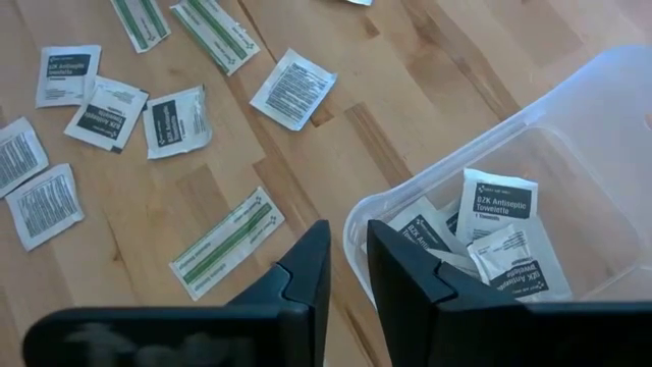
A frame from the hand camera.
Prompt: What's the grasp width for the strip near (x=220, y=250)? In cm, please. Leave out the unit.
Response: 3.2

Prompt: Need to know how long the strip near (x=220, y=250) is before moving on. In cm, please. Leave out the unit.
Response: 8.6

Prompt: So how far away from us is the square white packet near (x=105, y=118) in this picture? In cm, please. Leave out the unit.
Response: 27.0

